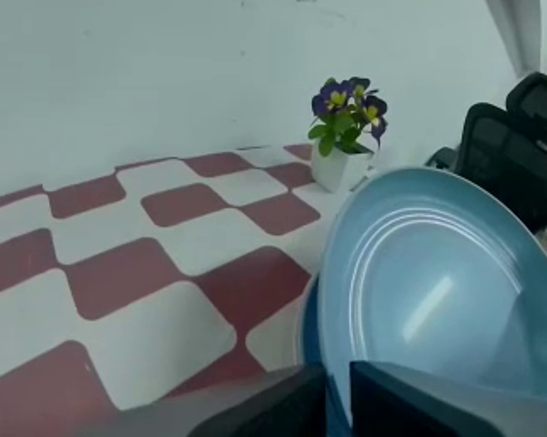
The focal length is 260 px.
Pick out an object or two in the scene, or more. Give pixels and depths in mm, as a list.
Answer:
- blue plate [450,292]: 147 mm

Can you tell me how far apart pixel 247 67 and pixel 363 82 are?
6.97 inches

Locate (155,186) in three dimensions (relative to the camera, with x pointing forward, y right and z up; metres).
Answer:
(0.299, -0.139, 0.037)

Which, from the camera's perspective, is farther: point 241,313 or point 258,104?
point 258,104

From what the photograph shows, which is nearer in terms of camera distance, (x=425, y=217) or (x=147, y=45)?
(x=425, y=217)

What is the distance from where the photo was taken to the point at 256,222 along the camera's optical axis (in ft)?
0.91

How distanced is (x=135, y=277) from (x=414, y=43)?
0.78 metres

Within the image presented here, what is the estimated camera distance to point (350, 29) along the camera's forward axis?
0.42 m

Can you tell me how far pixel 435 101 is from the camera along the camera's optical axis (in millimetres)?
783

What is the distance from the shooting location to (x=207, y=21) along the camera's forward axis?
0.29m

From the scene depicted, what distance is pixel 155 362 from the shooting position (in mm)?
149

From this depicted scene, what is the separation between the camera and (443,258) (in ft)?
0.51

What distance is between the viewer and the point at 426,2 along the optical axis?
0.47 m

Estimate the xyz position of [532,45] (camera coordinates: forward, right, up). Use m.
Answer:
(0.937, 1.552, 1.150)

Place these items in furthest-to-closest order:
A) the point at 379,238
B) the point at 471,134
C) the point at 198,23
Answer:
the point at 471,134 → the point at 198,23 → the point at 379,238

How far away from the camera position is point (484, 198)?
6.55 inches

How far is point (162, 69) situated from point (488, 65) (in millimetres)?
1488

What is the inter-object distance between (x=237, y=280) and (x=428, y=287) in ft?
0.48
